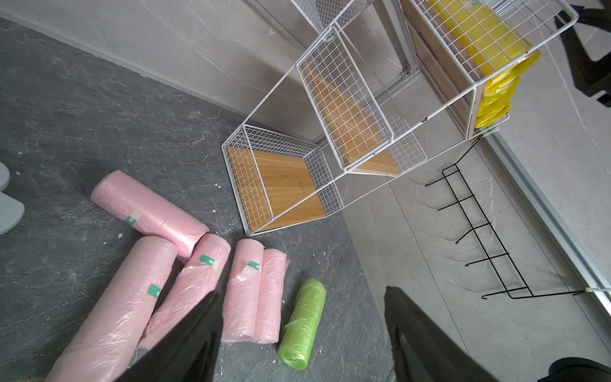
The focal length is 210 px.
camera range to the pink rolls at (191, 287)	26.7 centimeters
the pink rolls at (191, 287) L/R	left
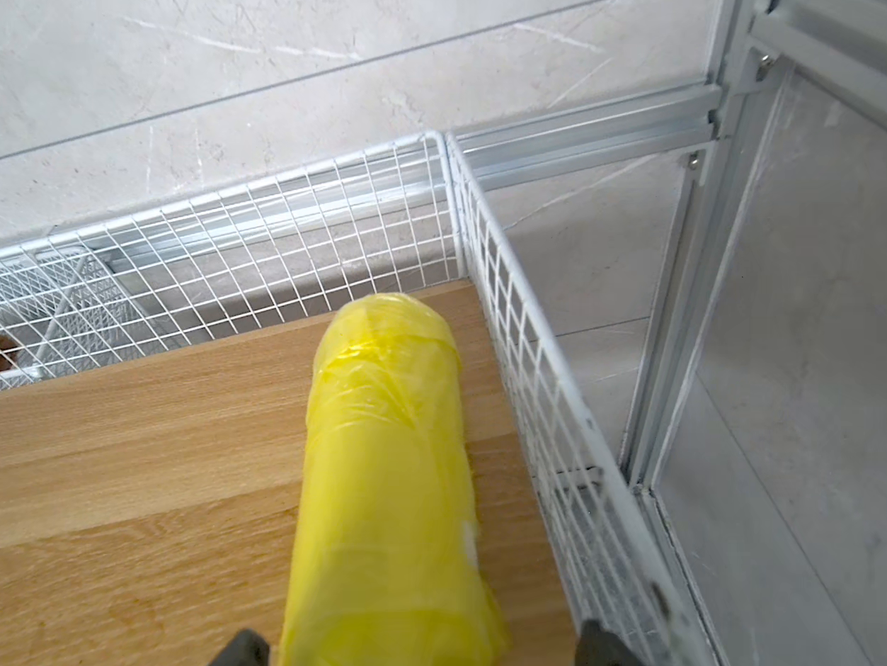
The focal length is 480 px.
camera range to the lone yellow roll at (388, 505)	11.5 centimeters
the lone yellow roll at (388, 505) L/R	left
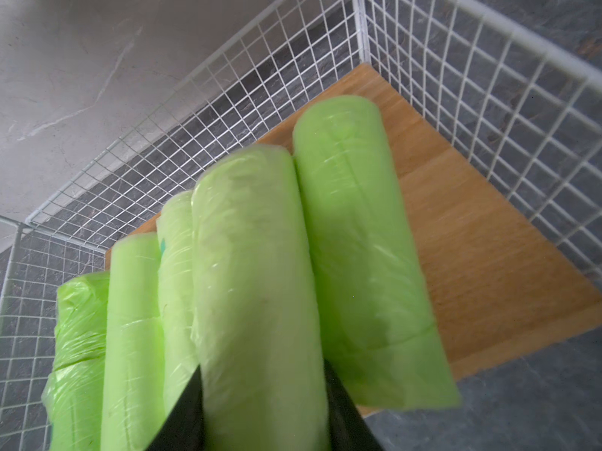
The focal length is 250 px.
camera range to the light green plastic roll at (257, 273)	7.5 centimeters
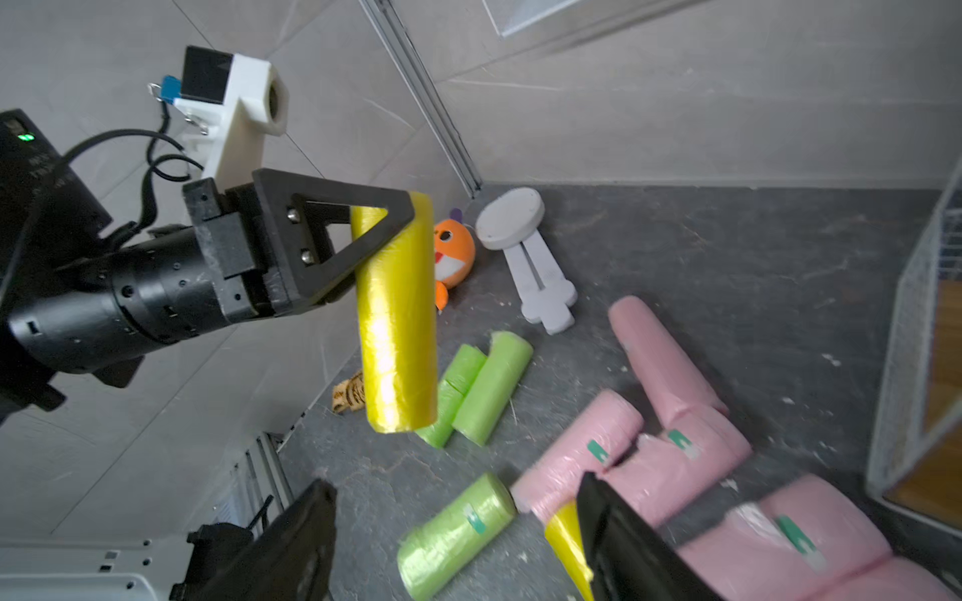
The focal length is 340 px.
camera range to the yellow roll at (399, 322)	19.1 centimeters
